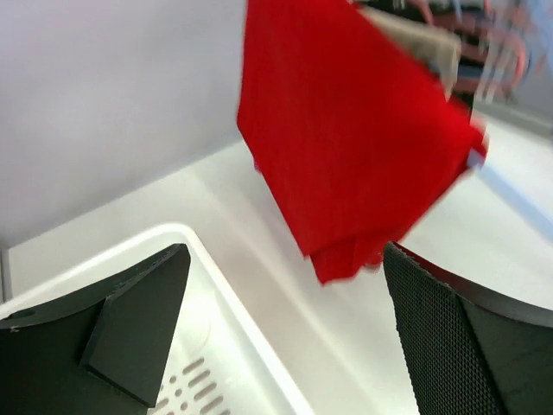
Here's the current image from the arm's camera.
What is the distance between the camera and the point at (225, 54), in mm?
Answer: 689 mm
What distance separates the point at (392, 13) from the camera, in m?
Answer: 0.50 m
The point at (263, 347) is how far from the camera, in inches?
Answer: 12 in
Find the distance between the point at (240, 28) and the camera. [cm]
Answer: 68 cm
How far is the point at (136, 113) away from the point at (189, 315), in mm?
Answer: 406 mm
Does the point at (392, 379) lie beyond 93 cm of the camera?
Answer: No
